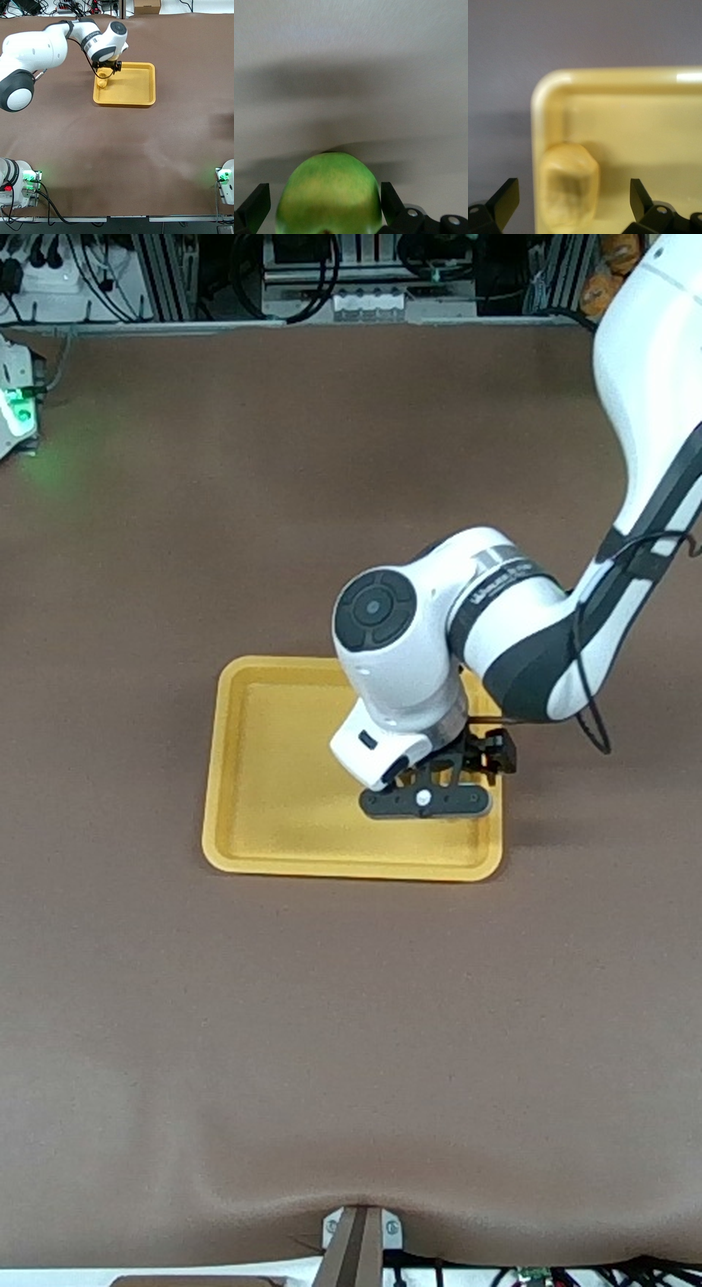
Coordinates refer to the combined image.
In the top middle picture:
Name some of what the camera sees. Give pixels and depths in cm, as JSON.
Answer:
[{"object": "apple", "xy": [329, 192], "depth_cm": 12.3}]

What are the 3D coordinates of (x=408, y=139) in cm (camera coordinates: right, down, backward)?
(4.9, 2.0, -16.6)

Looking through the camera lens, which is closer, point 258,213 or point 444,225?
point 444,225

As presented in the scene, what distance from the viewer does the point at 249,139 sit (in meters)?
0.16

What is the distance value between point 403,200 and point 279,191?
127 millimetres

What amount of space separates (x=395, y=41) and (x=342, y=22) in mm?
39

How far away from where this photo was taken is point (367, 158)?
173 mm

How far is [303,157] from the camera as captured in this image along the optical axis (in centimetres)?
17.1

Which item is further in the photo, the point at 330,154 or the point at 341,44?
the point at 330,154

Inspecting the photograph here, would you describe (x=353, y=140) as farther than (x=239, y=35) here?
Yes

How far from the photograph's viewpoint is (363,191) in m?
0.13

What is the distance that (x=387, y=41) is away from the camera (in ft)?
0.44

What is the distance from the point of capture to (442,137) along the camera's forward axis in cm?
16.6

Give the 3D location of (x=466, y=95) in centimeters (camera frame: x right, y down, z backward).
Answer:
(8.9, -1.6, -15.1)

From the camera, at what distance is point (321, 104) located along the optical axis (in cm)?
15.2

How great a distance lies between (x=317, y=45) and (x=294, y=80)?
0.104ft

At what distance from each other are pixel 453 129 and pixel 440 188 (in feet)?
0.21

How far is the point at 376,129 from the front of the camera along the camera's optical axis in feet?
0.53
